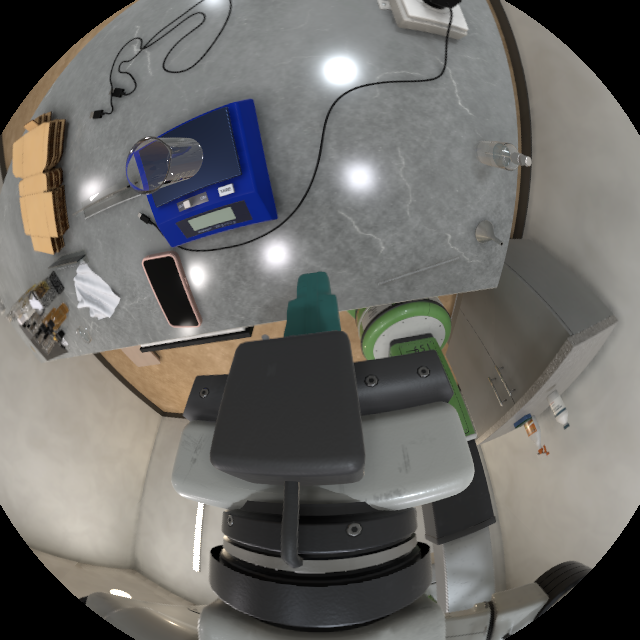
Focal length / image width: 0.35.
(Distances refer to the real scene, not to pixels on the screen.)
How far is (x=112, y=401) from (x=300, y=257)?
2988 mm

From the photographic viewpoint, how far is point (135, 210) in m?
0.232

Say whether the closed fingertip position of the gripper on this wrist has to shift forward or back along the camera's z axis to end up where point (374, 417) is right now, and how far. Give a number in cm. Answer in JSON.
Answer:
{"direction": "back", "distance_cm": 9.8}

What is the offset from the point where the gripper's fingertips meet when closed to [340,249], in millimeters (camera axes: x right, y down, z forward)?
(32, -78, 148)

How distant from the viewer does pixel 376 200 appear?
0.842 ft

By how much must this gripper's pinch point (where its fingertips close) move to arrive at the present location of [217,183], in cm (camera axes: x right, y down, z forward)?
(-11.2, -13.1, 4.1)

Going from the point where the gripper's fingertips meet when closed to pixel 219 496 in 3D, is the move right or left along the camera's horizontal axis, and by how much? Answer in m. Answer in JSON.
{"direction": "left", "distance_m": 0.025}

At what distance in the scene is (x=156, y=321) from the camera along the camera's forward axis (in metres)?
0.384

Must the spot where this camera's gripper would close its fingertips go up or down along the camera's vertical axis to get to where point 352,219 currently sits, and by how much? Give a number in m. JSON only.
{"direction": "up", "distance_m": 0.113}

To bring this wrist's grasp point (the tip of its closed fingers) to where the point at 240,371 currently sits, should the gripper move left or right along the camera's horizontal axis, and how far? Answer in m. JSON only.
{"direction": "left", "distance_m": 0.016}

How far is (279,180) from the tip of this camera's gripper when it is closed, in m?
0.179

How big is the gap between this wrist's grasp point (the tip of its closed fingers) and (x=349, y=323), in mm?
1291

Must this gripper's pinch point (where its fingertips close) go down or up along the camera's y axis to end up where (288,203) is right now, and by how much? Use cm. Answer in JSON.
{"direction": "up", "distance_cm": 12.8}

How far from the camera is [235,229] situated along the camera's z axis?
0.910ft

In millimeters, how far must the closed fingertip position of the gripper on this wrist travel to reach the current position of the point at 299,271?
180

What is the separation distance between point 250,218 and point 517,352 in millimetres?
1039

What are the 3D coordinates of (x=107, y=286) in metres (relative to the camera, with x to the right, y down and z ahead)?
(-0.448, -0.071, 0.313)

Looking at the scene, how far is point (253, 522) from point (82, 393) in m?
2.907

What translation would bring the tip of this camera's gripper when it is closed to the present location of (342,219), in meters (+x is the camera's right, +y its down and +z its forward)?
(0.033, -0.112, 0.119)

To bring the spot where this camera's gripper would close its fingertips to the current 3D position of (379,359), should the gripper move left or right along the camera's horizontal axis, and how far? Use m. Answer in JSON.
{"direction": "right", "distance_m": 0.023}
